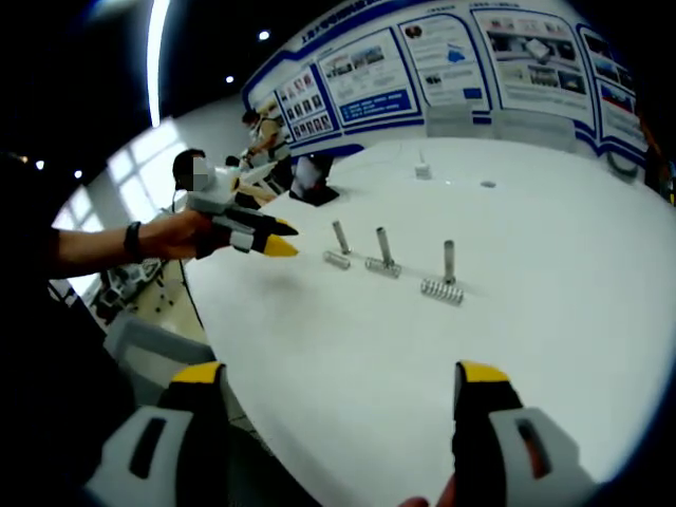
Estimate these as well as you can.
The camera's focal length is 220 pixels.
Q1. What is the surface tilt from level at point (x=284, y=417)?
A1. 0°

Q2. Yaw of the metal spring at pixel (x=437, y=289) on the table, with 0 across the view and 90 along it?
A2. 42°

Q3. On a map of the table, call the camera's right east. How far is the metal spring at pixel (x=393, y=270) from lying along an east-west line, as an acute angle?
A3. 43°

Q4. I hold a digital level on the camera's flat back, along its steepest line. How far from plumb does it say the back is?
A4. 33°

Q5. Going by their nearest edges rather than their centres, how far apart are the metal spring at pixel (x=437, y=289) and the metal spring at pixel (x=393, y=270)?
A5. 4.0 centimetres

